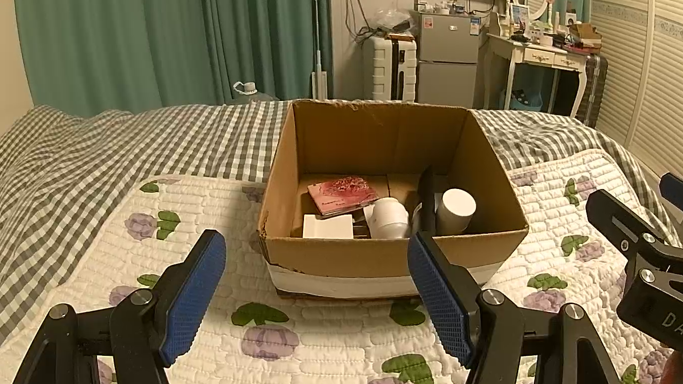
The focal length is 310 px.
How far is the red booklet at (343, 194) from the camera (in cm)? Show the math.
Physical span: about 7.0 cm
Edge pixels: (314, 202), (372, 188)
Span in pixels = sqrt((372 - 314)^2 + (202 - 188)^2) = 60 px
Distance = focal length * physical span / span in pixels = 310 * 7.0 / 60 = 36.2 cm
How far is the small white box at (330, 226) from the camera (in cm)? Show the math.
Physical span: about 5.2 cm
Edge pixels: (302, 226), (352, 226)
Span in pixels = 352 - 302 = 50 px
Distance = focal length * physical span / span in pixels = 310 * 5.2 / 50 = 32.2 cm
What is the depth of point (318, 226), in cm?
31.9
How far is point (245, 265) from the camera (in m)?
0.312
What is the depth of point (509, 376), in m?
0.044
